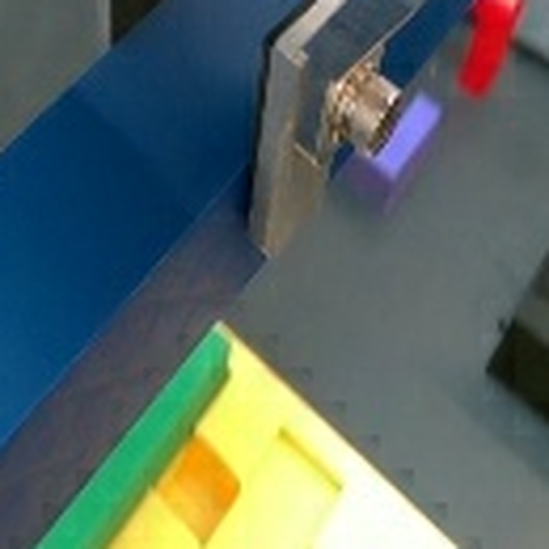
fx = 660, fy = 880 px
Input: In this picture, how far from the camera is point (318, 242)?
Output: around 0.481 metres
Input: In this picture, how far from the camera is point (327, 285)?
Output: around 0.466 metres
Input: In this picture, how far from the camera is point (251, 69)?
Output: around 0.155 metres
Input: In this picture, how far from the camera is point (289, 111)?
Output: around 0.125 metres
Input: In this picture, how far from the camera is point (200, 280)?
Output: around 0.149 metres
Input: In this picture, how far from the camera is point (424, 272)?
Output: around 0.480 metres
